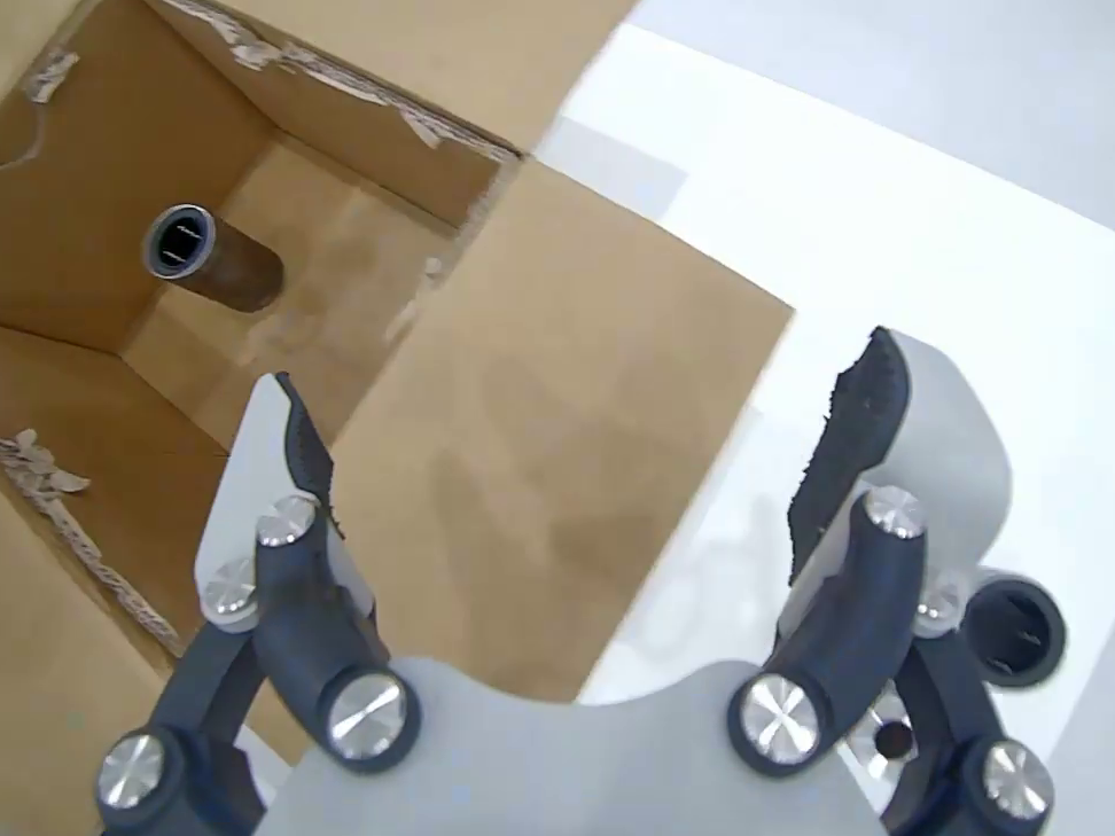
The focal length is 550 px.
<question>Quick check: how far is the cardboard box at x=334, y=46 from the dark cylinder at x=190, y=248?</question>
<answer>20.4 cm</answer>
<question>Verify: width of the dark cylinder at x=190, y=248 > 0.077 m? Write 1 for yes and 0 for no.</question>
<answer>0</answer>
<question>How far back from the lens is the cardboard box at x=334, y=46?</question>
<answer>24.1 cm</answer>
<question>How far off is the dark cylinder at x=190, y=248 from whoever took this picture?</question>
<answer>35.8 cm</answer>
